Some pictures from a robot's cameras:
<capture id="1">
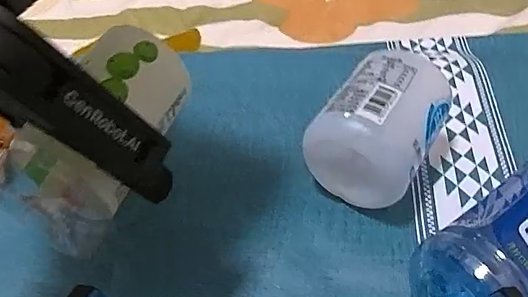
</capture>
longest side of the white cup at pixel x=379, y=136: 9.2 centimetres
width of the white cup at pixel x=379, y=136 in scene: 5.6 centimetres
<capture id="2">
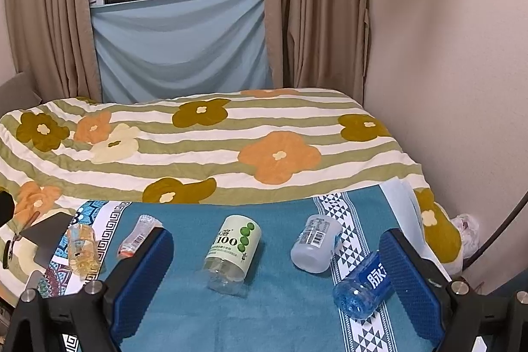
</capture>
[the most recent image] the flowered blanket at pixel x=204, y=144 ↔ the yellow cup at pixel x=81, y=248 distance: 67.8 centimetres
